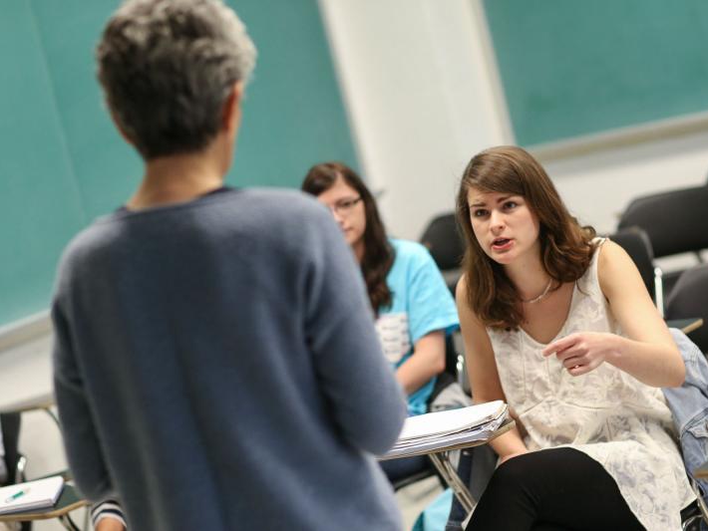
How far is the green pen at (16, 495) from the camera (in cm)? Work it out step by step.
Edges: (6, 501), (24, 489)
Real size across the line of sight: about 5.4 cm
Apparent size = sqrt((24 - 6)^2 + (501 - 489)^2) = 22 px
Focal length: about 2040 px
Distance from the camera = focal length * real size / apparent size = 2040 * 5.4 / 22 = 500.7 cm
